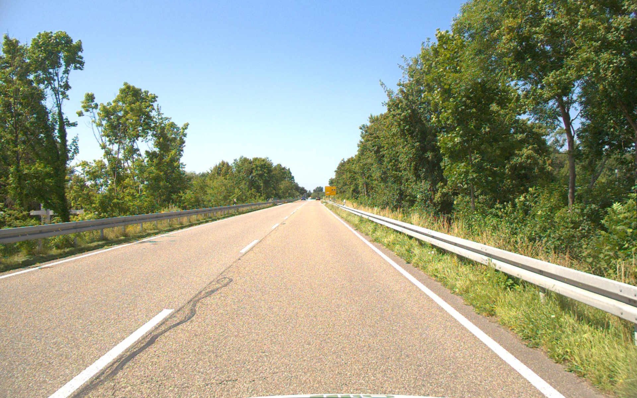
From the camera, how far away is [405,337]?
19.3ft

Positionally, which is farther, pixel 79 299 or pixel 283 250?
pixel 283 250

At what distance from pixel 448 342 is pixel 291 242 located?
12.4 metres

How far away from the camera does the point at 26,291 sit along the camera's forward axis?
28.4 feet

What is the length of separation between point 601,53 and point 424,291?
8679 mm

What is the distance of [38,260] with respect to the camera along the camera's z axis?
40.3 ft

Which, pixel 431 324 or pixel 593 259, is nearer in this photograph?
pixel 431 324

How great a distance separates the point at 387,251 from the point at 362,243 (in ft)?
9.30

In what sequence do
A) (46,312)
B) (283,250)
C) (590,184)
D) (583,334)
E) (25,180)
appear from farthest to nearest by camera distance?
(25,180)
(590,184)
(283,250)
(46,312)
(583,334)

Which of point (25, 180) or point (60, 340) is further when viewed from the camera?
point (25, 180)

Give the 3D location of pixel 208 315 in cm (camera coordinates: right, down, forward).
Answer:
(-150, 150, 701)

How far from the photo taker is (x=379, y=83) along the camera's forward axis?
3089 cm

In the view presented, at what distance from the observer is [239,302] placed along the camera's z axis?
310 inches

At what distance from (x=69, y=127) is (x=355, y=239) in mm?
23090

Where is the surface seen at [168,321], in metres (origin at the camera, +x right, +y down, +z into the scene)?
(-1.92, 1.48, 6.62)

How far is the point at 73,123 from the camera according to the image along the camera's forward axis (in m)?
33.6

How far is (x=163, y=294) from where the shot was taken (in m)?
8.45

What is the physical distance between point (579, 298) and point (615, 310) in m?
0.72

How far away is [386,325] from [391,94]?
25.2 metres

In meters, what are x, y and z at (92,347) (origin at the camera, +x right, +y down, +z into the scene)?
(-2.35, 1.47, 5.46)

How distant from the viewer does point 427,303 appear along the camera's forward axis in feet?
25.9

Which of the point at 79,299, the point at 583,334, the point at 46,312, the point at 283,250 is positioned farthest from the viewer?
the point at 283,250

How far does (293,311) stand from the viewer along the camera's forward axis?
7.12m
